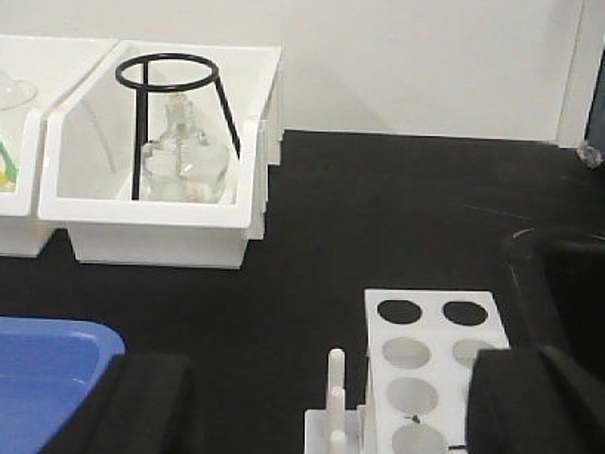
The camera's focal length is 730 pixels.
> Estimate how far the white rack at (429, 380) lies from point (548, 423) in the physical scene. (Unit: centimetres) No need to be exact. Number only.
25
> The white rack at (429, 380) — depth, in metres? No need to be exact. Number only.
0.34
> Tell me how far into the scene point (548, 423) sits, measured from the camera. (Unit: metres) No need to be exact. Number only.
0.09
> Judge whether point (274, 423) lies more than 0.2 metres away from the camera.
Yes
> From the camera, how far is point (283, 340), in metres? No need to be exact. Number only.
0.51
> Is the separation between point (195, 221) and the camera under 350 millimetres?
No
